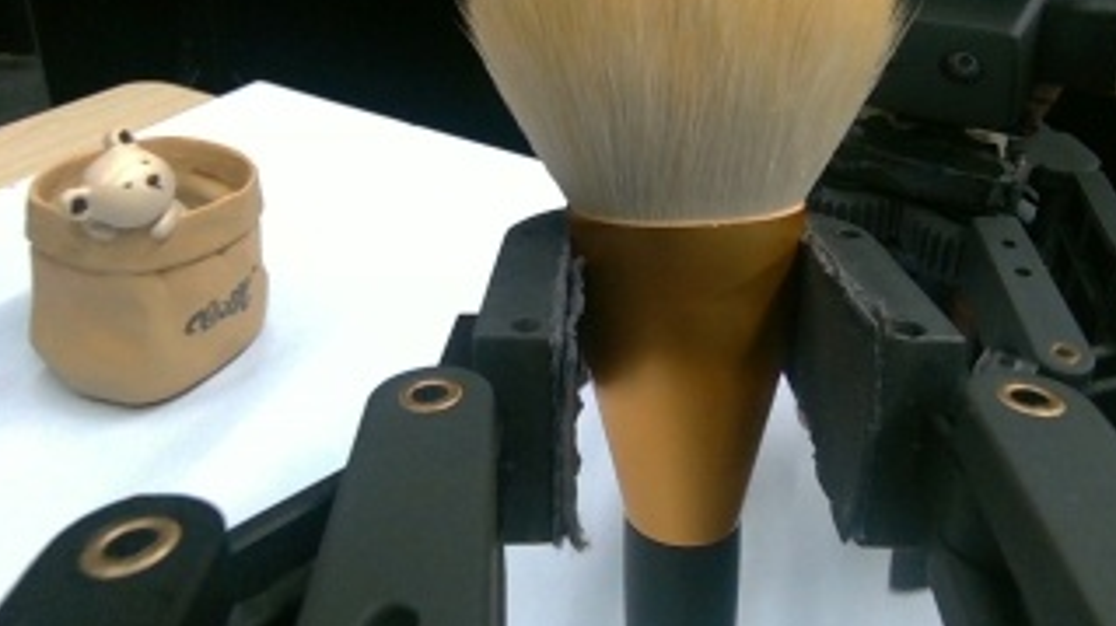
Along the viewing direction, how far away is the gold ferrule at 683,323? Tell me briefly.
The distance between the lens and the gold ferrule at 683,323 is 84 mm.
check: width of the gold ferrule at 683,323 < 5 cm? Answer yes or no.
Yes
